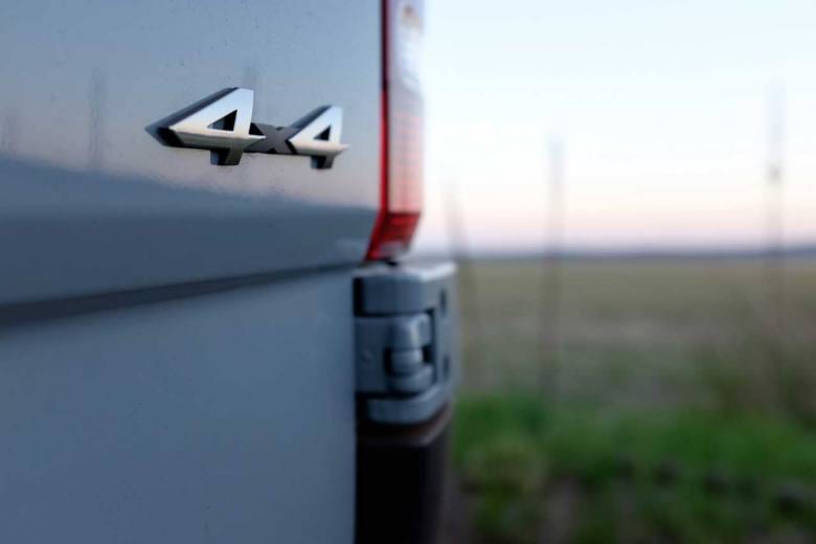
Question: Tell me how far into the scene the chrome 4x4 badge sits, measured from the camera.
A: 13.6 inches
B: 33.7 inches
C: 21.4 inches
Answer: B

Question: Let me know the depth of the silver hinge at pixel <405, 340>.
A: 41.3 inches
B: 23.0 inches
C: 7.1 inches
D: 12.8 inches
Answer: A

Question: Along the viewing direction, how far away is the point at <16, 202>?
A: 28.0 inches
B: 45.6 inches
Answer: A

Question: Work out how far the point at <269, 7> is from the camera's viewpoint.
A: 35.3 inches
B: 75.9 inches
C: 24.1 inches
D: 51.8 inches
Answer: A

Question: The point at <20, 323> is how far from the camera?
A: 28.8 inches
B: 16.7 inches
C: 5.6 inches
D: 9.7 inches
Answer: A

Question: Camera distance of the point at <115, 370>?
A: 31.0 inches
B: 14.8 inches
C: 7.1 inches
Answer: A

